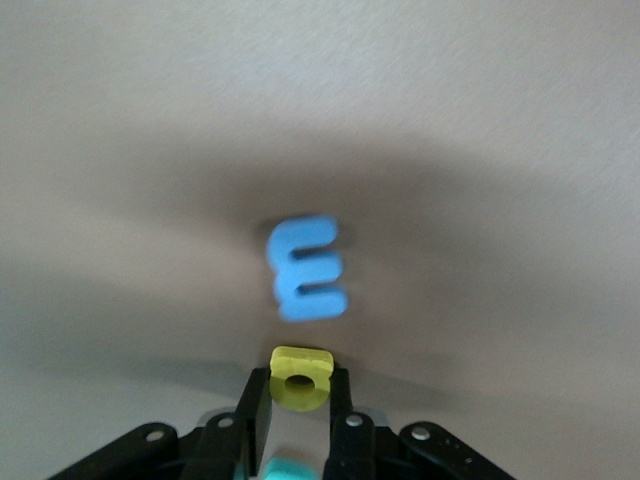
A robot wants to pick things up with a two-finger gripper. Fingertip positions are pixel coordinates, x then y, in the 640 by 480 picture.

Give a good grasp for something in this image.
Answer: [[246, 277], [372, 257]]

